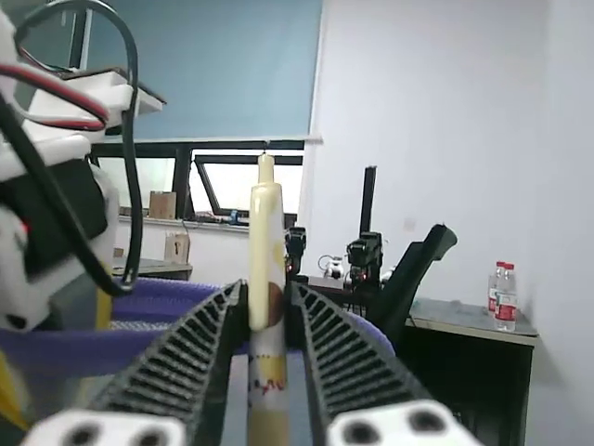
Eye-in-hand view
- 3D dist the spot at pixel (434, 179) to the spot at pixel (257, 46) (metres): 1.12
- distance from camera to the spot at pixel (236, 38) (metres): 2.20
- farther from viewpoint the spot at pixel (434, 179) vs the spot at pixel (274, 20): spot at pixel (274, 20)
